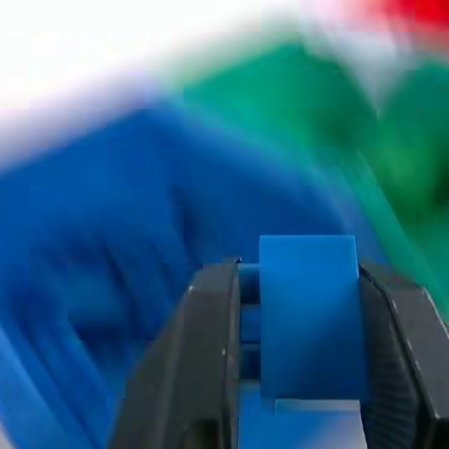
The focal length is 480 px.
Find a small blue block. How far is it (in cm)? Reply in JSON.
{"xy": [313, 349], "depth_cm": 8.2}
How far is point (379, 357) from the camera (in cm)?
7.2
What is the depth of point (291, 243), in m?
0.089
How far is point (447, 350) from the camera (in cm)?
6.3
